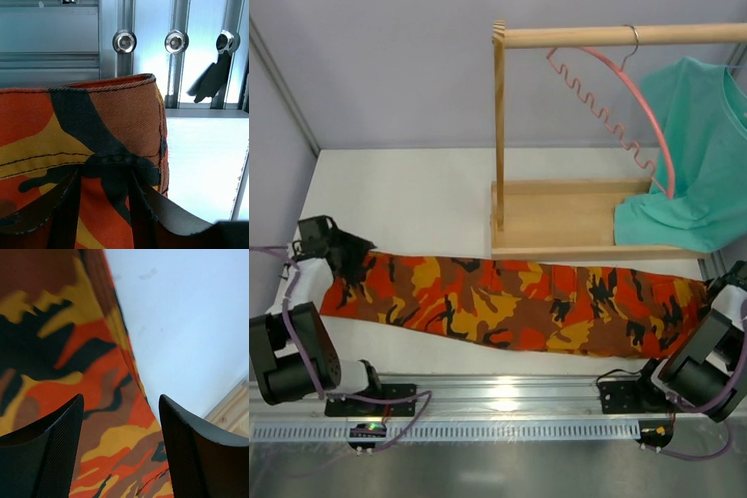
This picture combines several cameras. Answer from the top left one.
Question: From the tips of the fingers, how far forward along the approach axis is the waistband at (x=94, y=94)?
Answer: 0.013 meters

